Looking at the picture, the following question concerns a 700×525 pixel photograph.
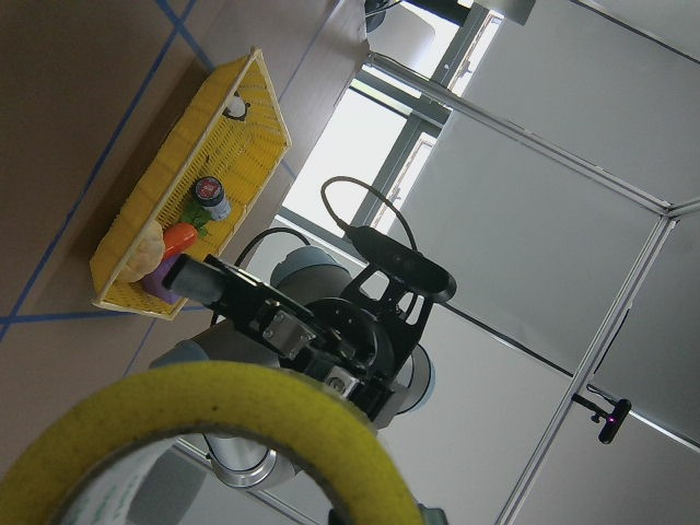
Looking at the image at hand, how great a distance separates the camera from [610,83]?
8.391ft

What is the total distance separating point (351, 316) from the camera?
1.166 feet

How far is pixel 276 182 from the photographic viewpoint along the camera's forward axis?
125.2 centimetres

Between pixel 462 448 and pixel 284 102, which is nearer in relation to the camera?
pixel 284 102

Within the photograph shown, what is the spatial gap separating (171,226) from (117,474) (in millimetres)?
758

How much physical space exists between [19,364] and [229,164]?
454mm

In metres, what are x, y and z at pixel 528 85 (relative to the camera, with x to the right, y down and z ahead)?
(0.913, -0.914, 2.592)

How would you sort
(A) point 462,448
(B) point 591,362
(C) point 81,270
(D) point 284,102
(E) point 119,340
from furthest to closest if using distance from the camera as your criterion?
(A) point 462,448, (B) point 591,362, (D) point 284,102, (E) point 119,340, (C) point 81,270

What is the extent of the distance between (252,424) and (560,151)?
1386mm

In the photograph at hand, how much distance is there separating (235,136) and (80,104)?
1.211ft

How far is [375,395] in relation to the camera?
36.1cm

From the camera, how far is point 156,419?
10.6 centimetres

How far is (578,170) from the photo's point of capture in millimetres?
1322

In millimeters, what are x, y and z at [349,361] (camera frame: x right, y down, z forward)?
(0, 60, 317)

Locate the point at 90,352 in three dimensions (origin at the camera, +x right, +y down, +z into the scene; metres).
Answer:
(-0.418, 0.142, 0.816)

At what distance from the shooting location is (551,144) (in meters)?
1.332

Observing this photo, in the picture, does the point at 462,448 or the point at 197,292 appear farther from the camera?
the point at 462,448

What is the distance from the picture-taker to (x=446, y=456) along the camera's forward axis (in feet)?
8.317

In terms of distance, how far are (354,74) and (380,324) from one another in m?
1.131

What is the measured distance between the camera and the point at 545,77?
2586 millimetres

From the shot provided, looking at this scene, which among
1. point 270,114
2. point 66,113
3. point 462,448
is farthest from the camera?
point 462,448

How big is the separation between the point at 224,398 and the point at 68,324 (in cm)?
71.2
